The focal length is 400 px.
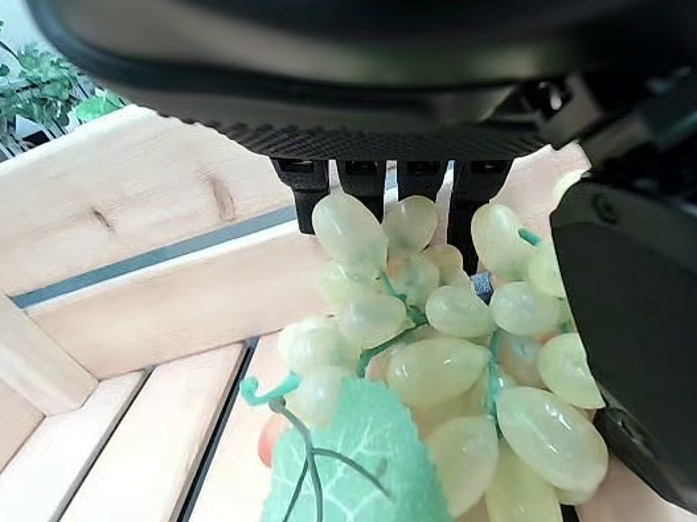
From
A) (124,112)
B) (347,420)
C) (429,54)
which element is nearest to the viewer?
(429,54)

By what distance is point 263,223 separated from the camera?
21.5cm

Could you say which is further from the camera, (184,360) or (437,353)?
(184,360)

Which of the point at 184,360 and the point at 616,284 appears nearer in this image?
the point at 616,284

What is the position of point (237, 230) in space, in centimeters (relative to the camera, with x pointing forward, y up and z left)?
(21.9, 1.6, 5.8)

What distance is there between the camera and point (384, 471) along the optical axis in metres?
0.083

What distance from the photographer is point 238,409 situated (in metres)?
0.190

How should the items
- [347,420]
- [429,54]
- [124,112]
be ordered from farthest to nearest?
[124,112], [347,420], [429,54]

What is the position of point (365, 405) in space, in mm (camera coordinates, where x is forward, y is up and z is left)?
(93, -34, -4)

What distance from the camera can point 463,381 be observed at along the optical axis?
0.114m

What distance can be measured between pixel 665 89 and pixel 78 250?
264 mm

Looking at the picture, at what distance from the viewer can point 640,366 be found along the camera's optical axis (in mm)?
65

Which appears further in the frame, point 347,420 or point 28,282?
point 28,282

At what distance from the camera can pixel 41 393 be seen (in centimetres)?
23.5

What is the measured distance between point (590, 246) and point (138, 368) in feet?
0.847

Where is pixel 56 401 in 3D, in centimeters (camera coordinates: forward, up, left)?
(23.8, -7.9, 16.4)

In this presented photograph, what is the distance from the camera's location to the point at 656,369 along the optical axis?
62mm

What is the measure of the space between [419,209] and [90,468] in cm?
20.1

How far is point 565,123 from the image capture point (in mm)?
57

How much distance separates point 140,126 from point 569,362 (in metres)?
0.203

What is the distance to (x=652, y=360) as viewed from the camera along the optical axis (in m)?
0.062

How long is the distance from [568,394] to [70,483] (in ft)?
0.726

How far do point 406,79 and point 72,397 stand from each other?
27.0 centimetres
